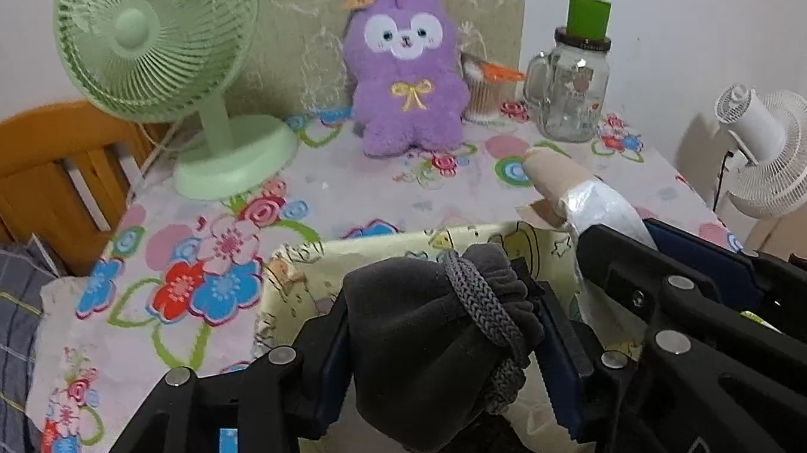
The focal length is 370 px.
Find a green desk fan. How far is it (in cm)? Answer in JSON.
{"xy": [155, 3], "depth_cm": 18.9}
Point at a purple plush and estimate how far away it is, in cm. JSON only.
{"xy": [411, 95], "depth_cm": 39.1}
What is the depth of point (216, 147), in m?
0.376
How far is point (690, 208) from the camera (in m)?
0.361
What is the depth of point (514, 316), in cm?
8.6
